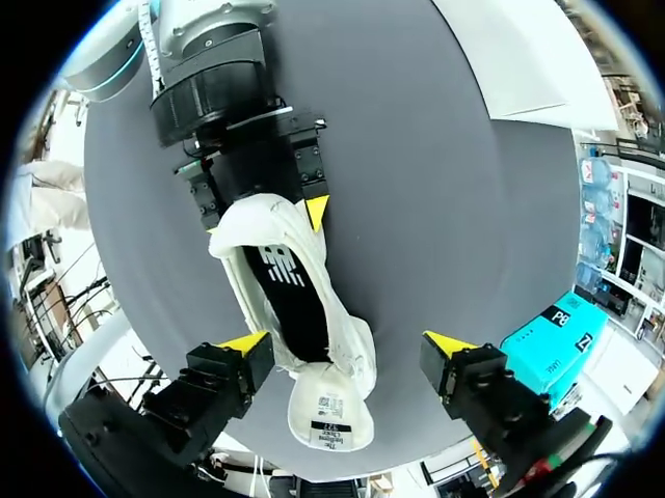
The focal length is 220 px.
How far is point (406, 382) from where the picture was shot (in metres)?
0.33

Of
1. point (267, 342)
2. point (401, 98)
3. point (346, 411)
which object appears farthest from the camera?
point (401, 98)

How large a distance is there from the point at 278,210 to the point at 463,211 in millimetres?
220

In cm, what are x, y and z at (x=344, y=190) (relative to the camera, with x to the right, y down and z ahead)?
(-0.4, -6.9, 22.3)

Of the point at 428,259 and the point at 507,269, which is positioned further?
the point at 507,269

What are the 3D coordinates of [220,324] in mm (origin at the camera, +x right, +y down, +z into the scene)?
(-175, 95, 253)

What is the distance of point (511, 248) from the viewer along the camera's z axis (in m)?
0.27

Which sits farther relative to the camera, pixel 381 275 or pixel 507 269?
pixel 507 269

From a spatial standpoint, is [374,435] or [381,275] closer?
[381,275]

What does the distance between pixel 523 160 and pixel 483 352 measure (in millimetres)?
322

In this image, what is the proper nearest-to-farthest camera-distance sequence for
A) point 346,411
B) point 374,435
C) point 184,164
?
point 184,164 < point 346,411 < point 374,435

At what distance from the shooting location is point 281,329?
22.3cm

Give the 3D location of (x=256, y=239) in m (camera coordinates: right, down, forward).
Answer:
(-0.059, -0.010, 0.131)

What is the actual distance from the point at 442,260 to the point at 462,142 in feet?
0.51

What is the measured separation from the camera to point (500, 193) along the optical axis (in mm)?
243

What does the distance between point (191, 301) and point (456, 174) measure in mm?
383

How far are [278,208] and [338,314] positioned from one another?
93 millimetres

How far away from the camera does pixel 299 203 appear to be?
199 mm

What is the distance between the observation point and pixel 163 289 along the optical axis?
229 millimetres

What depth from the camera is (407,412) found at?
366 millimetres

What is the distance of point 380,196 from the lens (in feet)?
0.75

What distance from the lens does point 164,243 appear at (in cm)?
21.2

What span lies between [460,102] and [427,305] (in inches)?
10.96
